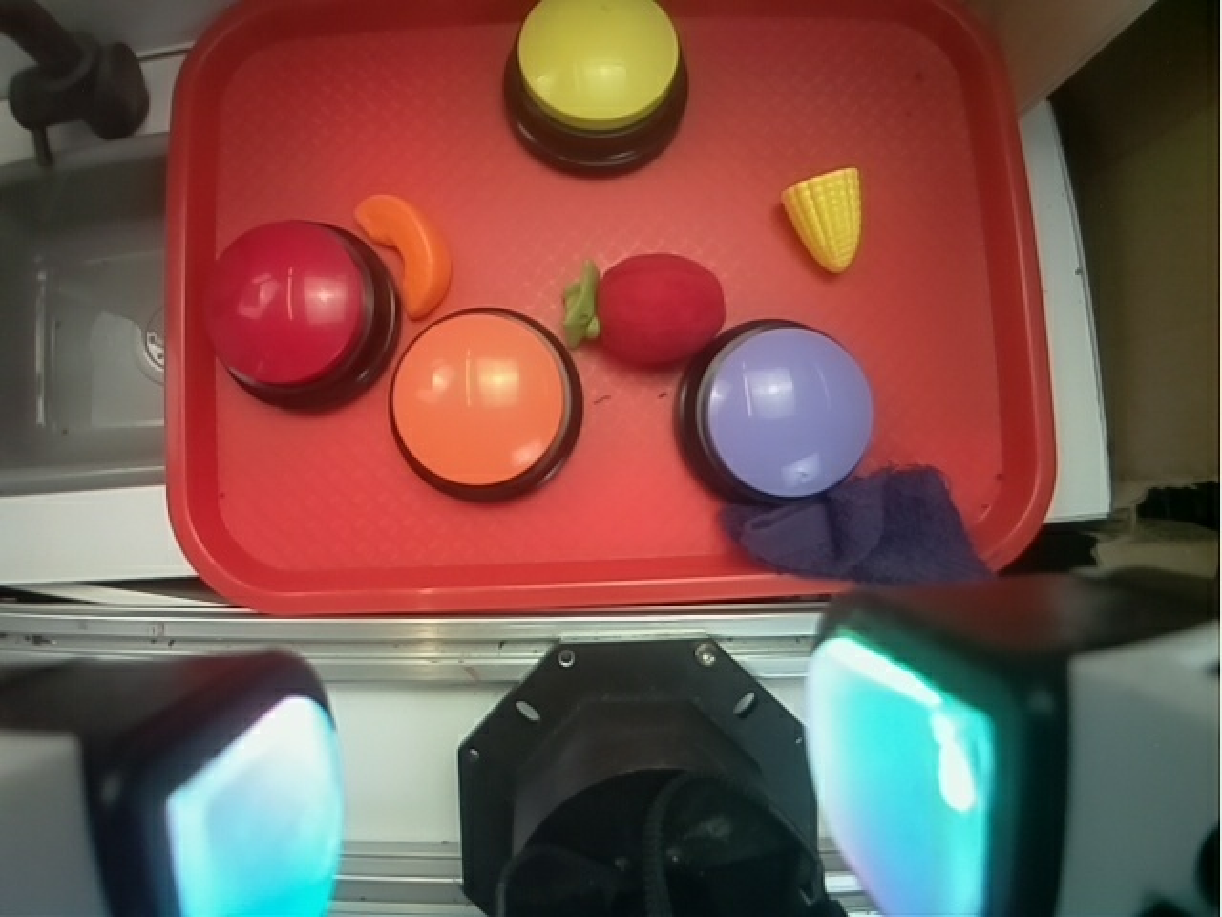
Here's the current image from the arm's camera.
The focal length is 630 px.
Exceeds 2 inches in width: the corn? Nope.
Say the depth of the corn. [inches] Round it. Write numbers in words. Eleven inches.
